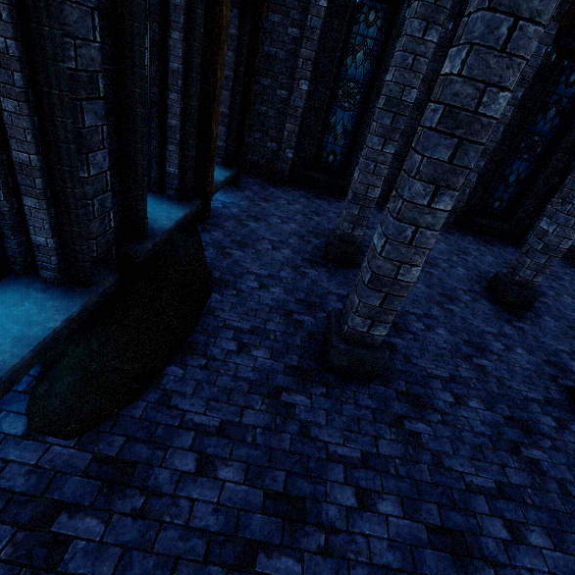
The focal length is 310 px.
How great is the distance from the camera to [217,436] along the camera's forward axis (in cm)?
314

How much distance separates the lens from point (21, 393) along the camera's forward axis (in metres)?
3.07

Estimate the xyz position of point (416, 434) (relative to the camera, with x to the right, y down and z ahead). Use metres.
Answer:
(1.51, 1.70, 3.65)

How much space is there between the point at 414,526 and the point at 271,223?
6.29 meters

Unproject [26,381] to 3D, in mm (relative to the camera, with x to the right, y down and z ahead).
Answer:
(-2553, 914, 3185)

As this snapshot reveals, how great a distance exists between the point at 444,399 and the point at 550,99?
10.3m

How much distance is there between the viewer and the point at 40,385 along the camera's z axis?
10.3 feet

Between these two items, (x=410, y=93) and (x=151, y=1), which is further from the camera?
(x=410, y=93)

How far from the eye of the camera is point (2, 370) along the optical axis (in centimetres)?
258

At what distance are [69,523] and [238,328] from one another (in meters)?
2.52

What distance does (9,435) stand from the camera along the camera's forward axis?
2.77 metres

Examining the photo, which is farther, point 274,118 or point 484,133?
point 274,118

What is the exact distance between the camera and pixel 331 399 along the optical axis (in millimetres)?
3782

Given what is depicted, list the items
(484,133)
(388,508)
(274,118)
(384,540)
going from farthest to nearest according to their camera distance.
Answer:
(274,118) → (388,508) → (384,540) → (484,133)

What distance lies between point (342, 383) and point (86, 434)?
2.75m

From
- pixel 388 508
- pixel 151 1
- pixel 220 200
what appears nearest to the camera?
pixel 388 508

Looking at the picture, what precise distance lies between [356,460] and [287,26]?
1033 cm

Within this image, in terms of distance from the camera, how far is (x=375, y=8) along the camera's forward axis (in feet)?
27.3

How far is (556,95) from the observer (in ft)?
29.1

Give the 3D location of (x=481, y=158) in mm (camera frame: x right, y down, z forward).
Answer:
(6089, -4049, 9546)

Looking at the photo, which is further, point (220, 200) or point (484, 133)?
point (220, 200)

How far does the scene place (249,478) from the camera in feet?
9.49

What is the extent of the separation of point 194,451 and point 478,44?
409cm
